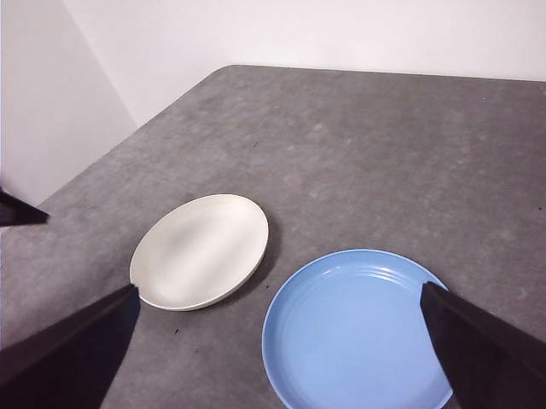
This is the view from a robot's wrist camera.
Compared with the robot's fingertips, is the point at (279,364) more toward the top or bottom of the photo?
bottom
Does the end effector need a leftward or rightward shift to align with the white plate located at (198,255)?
left
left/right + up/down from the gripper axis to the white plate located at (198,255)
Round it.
left by 12 cm, then down by 20 cm
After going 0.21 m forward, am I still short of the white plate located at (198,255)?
yes
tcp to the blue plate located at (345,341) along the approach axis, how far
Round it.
approx. 22 cm
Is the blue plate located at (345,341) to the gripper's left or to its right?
right
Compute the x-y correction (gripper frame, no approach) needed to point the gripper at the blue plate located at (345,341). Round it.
right by 7 cm, then down by 21 cm
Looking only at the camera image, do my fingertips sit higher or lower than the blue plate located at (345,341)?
higher
